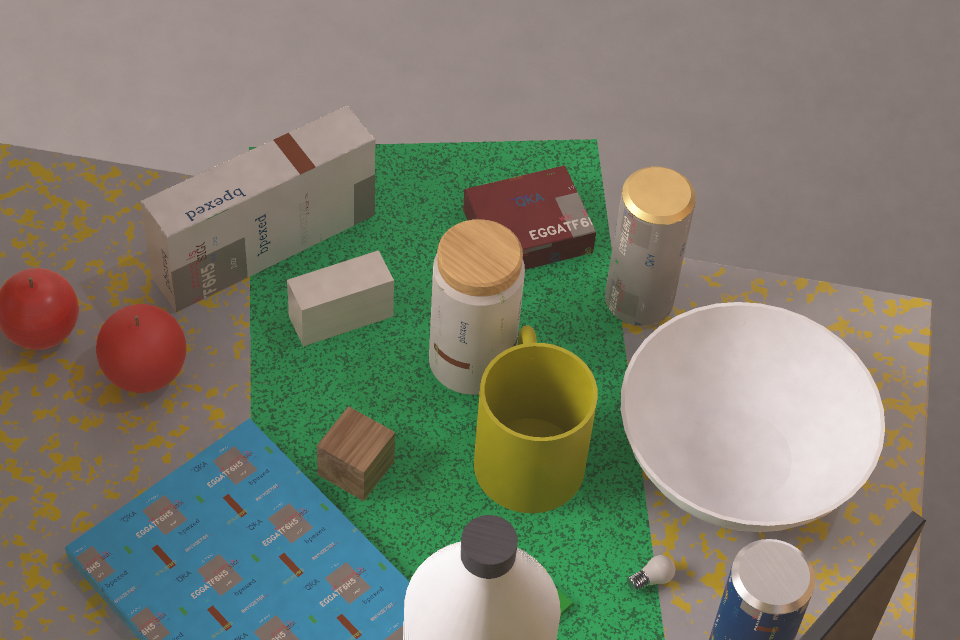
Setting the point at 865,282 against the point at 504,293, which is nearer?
the point at 504,293

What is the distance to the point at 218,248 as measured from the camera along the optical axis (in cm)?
149.4

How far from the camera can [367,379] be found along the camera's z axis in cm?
149.6

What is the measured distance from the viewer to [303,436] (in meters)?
1.465

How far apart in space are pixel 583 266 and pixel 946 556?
89.8cm

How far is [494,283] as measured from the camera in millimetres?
1382

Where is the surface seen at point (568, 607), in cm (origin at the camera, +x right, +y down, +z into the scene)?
(6.1, 19.8, 139.0)

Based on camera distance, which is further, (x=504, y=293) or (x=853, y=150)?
(x=853, y=150)

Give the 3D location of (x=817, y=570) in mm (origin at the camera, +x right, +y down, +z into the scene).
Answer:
(238, 177, 1421)

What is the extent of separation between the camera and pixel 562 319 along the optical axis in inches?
60.49

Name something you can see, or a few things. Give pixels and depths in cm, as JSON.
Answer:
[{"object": "bowl", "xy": [752, 416], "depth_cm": 148.9}, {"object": "can", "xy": [649, 245], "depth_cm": 144.9}]

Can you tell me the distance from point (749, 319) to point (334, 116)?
34.6 cm

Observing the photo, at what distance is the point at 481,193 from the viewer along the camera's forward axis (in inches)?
61.73

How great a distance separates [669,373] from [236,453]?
0.320 meters

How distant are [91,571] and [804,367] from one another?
1.747ft

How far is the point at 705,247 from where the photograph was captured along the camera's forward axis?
2.522 metres

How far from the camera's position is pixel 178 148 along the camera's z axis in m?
2.574

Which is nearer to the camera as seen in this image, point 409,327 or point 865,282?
point 409,327
